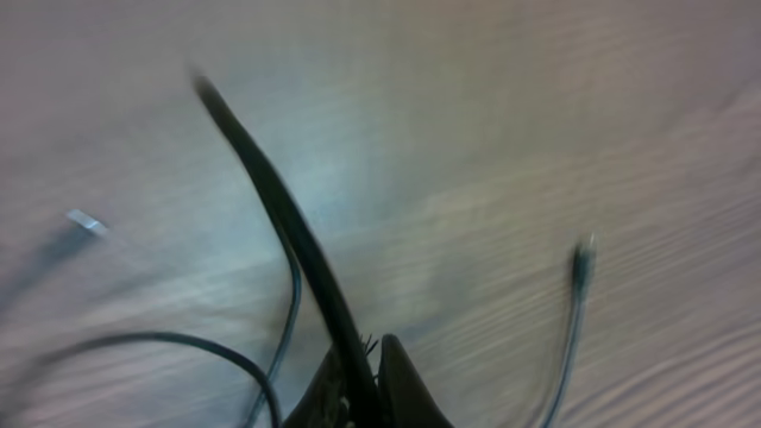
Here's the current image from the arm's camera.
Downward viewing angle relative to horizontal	78 deg
